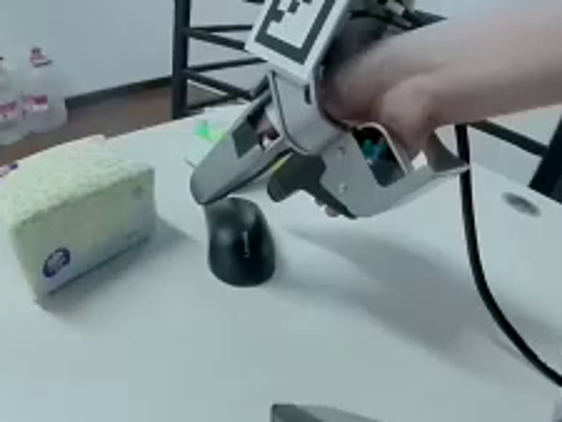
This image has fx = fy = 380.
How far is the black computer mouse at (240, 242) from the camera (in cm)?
33.9
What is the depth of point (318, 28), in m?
0.20
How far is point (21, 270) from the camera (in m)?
0.26
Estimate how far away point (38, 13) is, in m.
1.99
